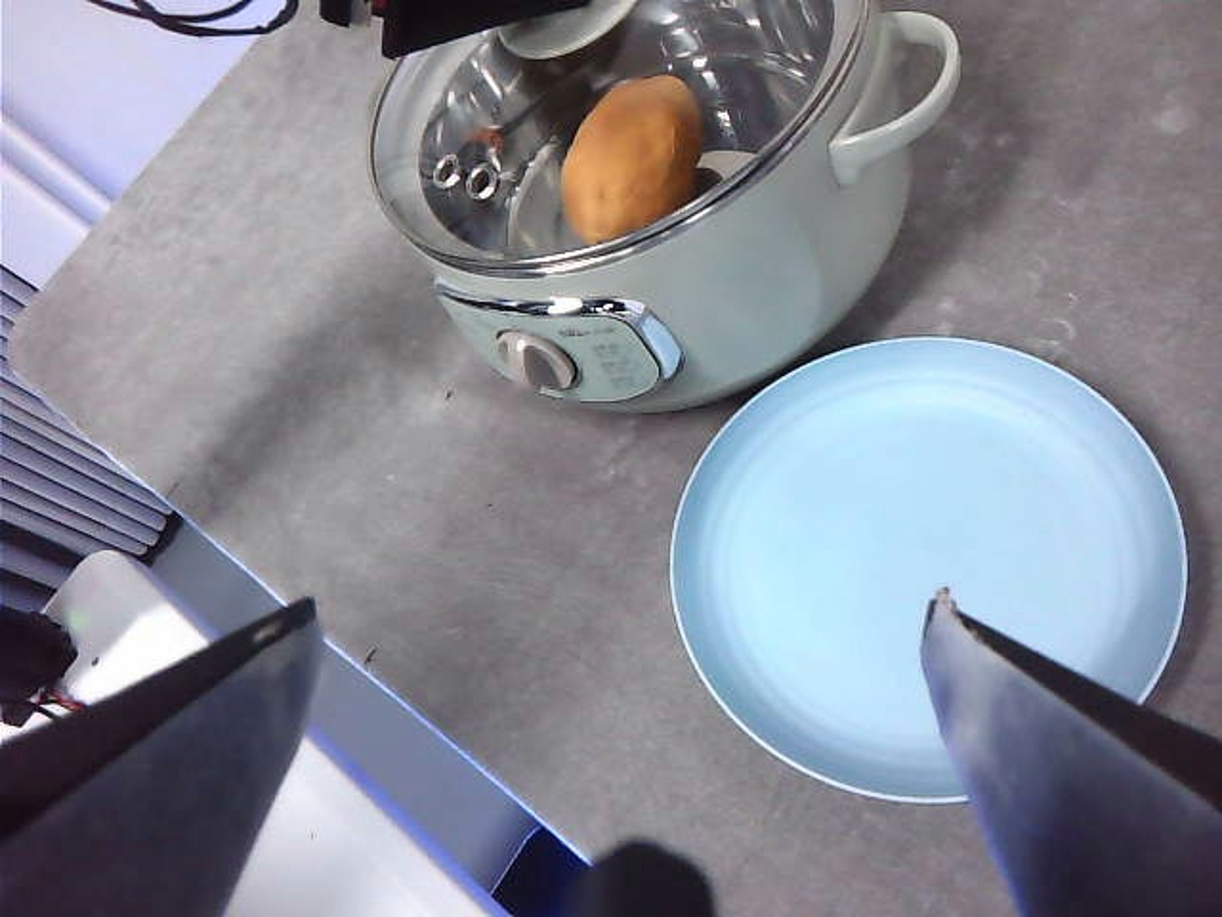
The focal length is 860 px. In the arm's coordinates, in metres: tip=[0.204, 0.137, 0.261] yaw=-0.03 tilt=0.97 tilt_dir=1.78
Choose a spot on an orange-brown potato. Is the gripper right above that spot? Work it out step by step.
Orange-brown potato: pixel (631, 159)
Going straight down, the gripper lands at: (831, 849)
Gap right in the image ≈ -0.046 m
Gap up in the image ≈ 0.285 m
Image right, in the arm's axes = (cos(yaw), sin(yaw)) = (cos(-0.03), sin(-0.03)) = (1.000, -0.030)
Image up, in the arm's axes = (-sin(yaw), cos(yaw)) = (0.030, 1.000)
Move = gap right × image right + gap up × image up = -0.046 × (1.000, -0.030) + 0.285 × (0.030, 1.000) = (-0.037, 0.286) m
Goal = tip + move = (0.204, 0.137) + (-0.037, 0.286) = (0.167, 0.423) m
Length of the move = √((-0.037)² + 0.286²) = 0.288 m
Lined up (within 0.02 m)? 0.288 ≥ 0.02, so no
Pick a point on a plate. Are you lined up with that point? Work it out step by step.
Plate: pixel (925, 564)
Going straight down, the gripper lands at: (831, 849)
Gap right in the image ≈ 0.054 m
Gap up in the image ≈ 0.108 m
Image right, in the arm's axes = (cos(yaw), sin(yaw)) = (cos(-0.03), sin(-0.03)) = (1.000, -0.030)
Image up, in the arm's axes = (-sin(yaw), cos(yaw)) = (0.030, 1.000)
Move = gap right × image right + gap up × image up = 0.054 × (1.000, -0.030) + 0.108 × (0.030, 1.000) = (0.057, 0.106) m
Goal = tip + move = (0.204, 0.137) + (0.057, 0.106) = (0.261, 0.243) m
Length of the move = √(0.057² + 0.106²) = 0.120 m
Lined up (within 0.02 m)? 0.120 ≥ 0.02, so no
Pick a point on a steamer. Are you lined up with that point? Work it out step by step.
Steamer: pixel (724, 289)
Going straight down, the gripper lands at: (831, 849)
Gap right in the image ≈ -0.007 m
Gap up in the image ≈ 0.201 m
Image right, in the arm's axes = (cos(yaw), sin(yaw)) = (cos(-0.03), sin(-0.03)) = (1.000, -0.030)
Image up, in the arm's axes = (-sin(yaw), cos(yaw)) = (0.030, 1.000)
Move = gap right × image right + gap up × image up = -0.007 × (1.000, -0.030) + 0.201 × (0.030, 1.000) = (-0.001, 0.201) m
Goal = tip + move = (0.204, 0.137) + (-0.001, 0.201) = (0.203, 0.338) m
Length of the move = √((-0.001)² + 0.201²) = 0.201 m
Lined up (within 0.02 m)? 0.201 ≥ 0.02, so no
